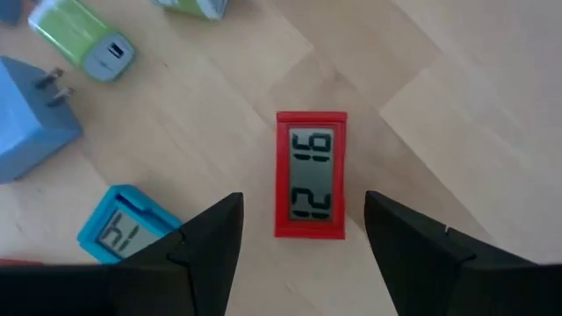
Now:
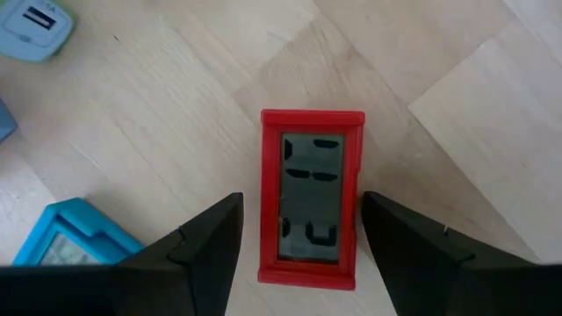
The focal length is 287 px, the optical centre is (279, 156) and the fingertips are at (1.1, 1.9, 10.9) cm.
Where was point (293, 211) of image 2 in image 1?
[299, 184]
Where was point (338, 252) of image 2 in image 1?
[332, 212]
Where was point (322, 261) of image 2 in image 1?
[321, 219]
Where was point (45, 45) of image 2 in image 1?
[114, 69]
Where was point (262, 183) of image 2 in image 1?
[277, 164]
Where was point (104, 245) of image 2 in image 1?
[151, 218]
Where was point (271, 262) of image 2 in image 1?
[284, 222]
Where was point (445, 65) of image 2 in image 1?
[400, 82]
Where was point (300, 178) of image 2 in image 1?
[304, 160]
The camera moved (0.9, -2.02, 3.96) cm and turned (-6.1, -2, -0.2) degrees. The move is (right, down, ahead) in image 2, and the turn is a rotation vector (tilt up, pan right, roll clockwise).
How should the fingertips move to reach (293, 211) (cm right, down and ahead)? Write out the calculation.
Same point in image 1: (299, 184)
Lens distortion: small
Corrected for the turn = (299, 184) rotated by (6.1, 2, 0.2) degrees = (309, 153)
Shift in y = 153 - 211 = -58 px
Pixels from centre = 153 - 156 = -3 px
Depth = (focal length · move down - pixels from centre · move ahead) / shift = (287 · (-2.02) - (-3) · 3.96) / (-58) = (-579.74 - (-11.88)) / (-58) = -567.86 / (-58) = 9.8 cm
Right of the camera = (x - centre x) · depth / focal length = (293 - 279) · 9.8 / 287 = 0.5 cm
Down from the camera = (y - centre y) · depth / focal length = (211 - 156) · 9.8 / 287 = 1.9 cm
From the fingertips = (right, down, depth) - fingertips = (0.5, 1.9, 9.8) - (1.1, 1.9, 10.9) = (-0.6, 0.0, -1.1) cm
Is that point where the fingertips would close? yes
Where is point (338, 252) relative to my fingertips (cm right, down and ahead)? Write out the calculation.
Same point in image 1: (332, 212)
Lens distortion: small
Corrected for the turn = (332, 212) rotated by (6.1, 2, 0.2) degrees = (341, 181)
Shift in y = 181 - 252 = -71 px
Pixels from centre = 181 - 156 = 25 px
Depth = (focal length · move down - pixels from centre · move ahead) / shift = (287 · (-2.02) - 25 · 3.96) / (-71) = (-579.74 - 99) / (-71) = -678.74 / (-71) = 9.6 cm
Right of the camera = (x - centre x) · depth / focal length = (338 - 279) · 9.6 / 287 = 2.0 cm
Down from the camera = (y - centre y) · depth / focal length = (252 - 156) · 9.6 / 287 = 3.2 cm
From the fingertips = (right, down, depth) - fingertips = (2.0, 3.2, 9.6) - (1.1, 1.9, 10.9) = (0.9, 1.3, -1.3) cm
Is that point where the fingertips would close? yes
